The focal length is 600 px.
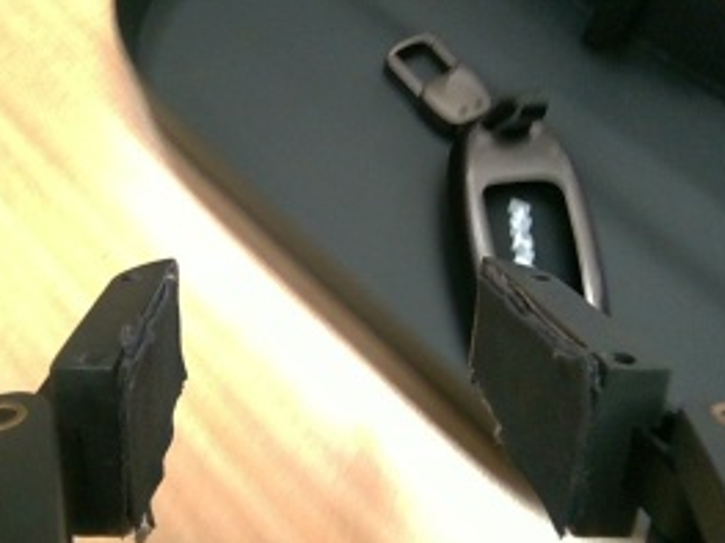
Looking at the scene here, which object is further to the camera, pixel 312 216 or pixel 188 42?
pixel 188 42

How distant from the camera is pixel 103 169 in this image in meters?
0.20

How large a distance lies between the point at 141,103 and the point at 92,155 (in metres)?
0.03

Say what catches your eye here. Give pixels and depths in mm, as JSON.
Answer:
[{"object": "dark key fob", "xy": [519, 208], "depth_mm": 189}, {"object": "clip", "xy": [434, 73], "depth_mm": 226}]

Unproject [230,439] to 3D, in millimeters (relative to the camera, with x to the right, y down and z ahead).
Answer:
(-39, 49, 172)

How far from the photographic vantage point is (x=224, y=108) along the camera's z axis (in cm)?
21.5

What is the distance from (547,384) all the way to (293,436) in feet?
0.35

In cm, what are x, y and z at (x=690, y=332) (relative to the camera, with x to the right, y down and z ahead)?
(9.7, 1.8, 19.5)

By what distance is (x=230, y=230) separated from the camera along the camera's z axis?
19.8 centimetres

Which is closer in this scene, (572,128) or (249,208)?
(249,208)

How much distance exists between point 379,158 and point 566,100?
0.07 metres

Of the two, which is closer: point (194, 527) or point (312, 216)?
point (194, 527)

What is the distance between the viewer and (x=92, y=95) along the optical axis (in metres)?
0.21

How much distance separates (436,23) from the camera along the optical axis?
9.28 inches

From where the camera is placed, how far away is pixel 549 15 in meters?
0.24

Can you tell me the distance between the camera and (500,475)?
0.17 m

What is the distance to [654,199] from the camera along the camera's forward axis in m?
0.21

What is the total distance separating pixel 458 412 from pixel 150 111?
0.491 feet
